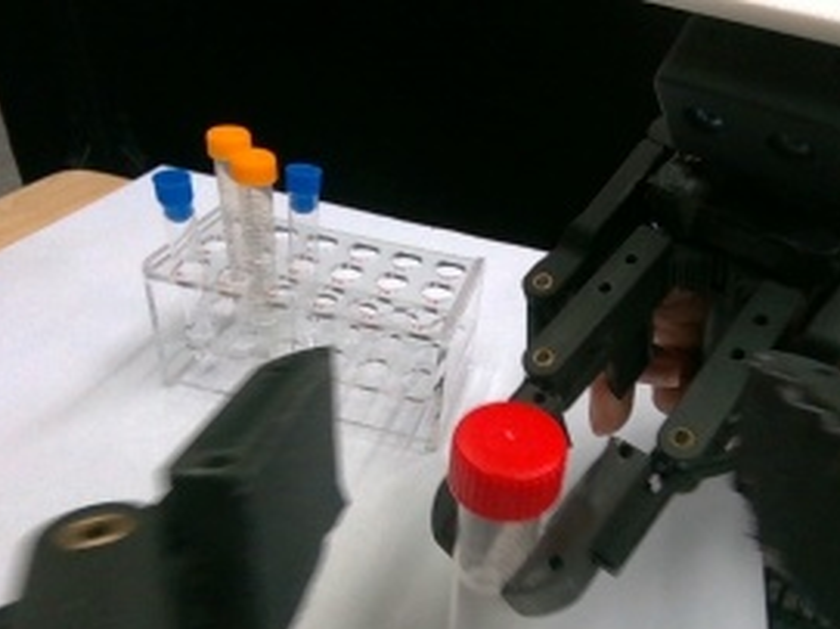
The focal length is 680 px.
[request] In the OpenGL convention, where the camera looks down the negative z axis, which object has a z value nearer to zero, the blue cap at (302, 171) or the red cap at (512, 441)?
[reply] the red cap
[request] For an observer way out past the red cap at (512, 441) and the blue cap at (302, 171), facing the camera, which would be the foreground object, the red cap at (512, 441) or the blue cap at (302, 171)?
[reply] the blue cap
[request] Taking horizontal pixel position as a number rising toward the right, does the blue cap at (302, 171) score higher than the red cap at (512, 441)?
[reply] no
